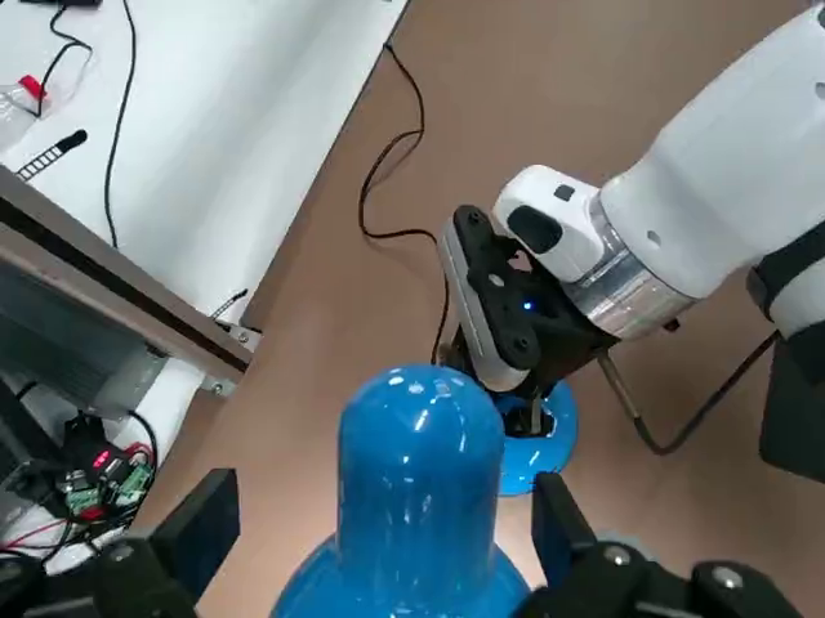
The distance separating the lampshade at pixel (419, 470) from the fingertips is 24 millimeters.
